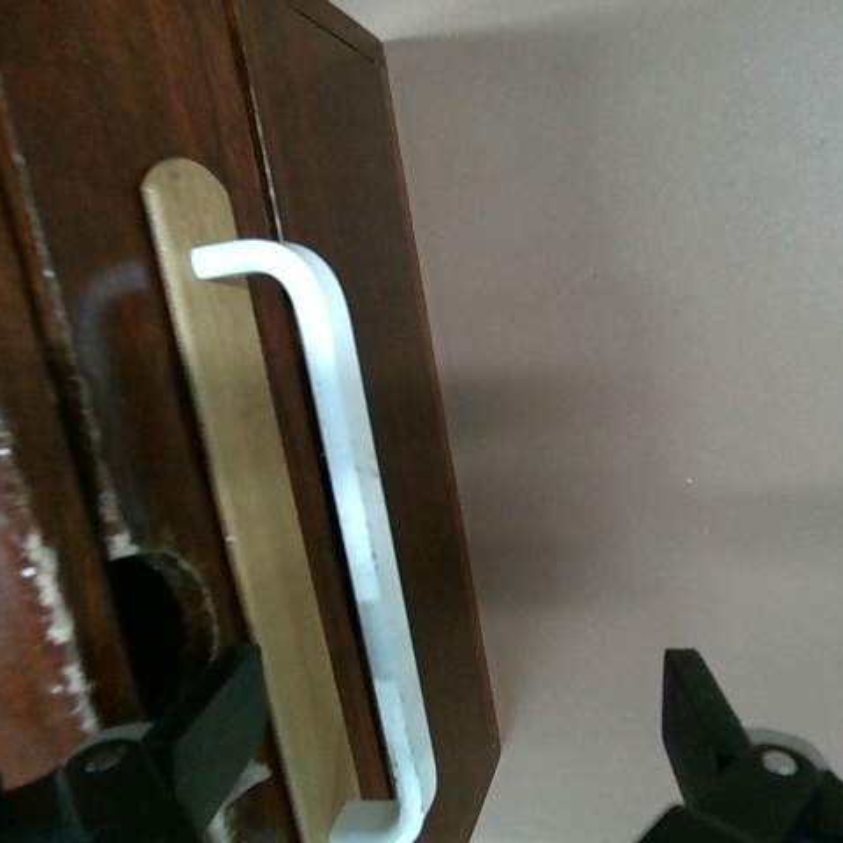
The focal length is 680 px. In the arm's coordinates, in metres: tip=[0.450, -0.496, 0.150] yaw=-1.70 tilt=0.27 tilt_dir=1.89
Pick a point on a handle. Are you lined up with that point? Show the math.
Handle: at (308, 280)
Spot straight below the gripper: (567, 493)
Error right in the image ≈ -0.034 m
Error up in the image ≈ 0.097 m
Image right, in the arm's axes = (cos(yaw), sin(yaw)) = (cos(-1.70), sin(-1.70)) = (-0.129, -0.992)
Image up, in the arm's axes = (-sin(yaw), cos(yaw)) = (0.992, -0.129)
Move = error right × image right + error up × image up = -0.034 × (-0.129, -0.992) + 0.097 × (0.992, -0.129) = (0.101, 0.021) m
Goal = tip + move = (0.450, -0.496) + (0.101, 0.021) = (0.551, -0.475) m
Distance to move = √(0.101² + 0.021²) = 0.103 m
Lined up (within 0.02 m)? 0.103 ≥ 0.02, so no
